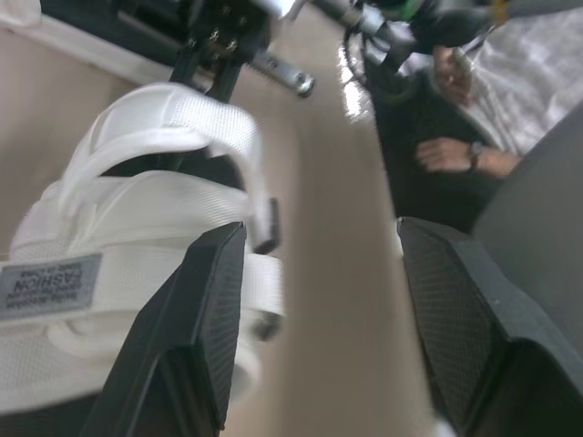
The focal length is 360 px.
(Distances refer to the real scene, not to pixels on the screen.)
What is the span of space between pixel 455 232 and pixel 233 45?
0.14 m

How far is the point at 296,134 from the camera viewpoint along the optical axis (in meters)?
0.32

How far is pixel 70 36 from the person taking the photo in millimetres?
228

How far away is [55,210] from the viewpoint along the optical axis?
0.14 m

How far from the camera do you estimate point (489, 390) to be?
0.205 ft

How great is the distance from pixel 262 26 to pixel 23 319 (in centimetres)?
15.8

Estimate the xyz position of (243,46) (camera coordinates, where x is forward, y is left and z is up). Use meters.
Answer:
(0.177, 0.025, 0.084)

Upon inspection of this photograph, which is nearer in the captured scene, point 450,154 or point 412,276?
point 412,276

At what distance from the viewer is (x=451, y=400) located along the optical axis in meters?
0.07

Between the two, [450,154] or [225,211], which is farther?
[450,154]

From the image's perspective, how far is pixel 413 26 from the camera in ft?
1.08

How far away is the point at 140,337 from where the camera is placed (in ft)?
0.20

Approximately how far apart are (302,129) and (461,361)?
0.28 m

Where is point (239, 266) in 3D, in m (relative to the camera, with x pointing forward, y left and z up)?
(0.091, 0.014, -0.012)

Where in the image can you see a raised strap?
(214, 122)

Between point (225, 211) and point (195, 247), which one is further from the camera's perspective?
point (225, 211)

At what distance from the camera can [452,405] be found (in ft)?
0.24

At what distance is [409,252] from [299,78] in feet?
0.41
